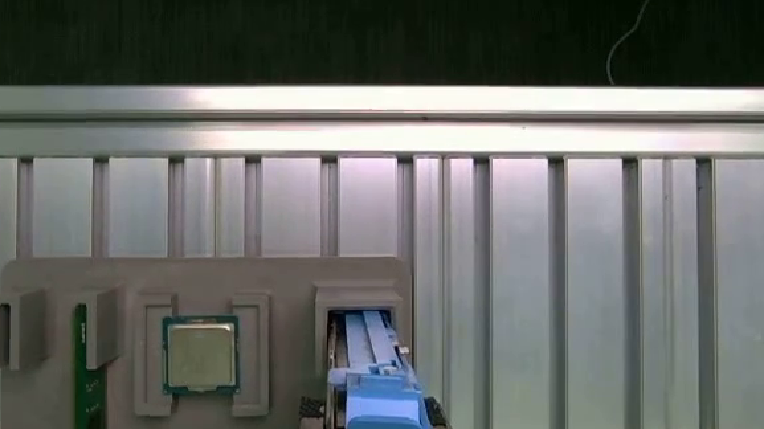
Is the processor chip located at (x=200, y=354) too wide to be grasped by fingers that can open only to 5 centimeters?
Answer: no
To get the disk located at (x=375, y=383) over to the fixture located at (x=276, y=284), would it have to move closer to the camera or farther from the camera?
Answer: farther
Look at the processor chip located at (x=200, y=354). Is the disk located at (x=375, y=383) closer to the camera than that, or farther?
Answer: closer
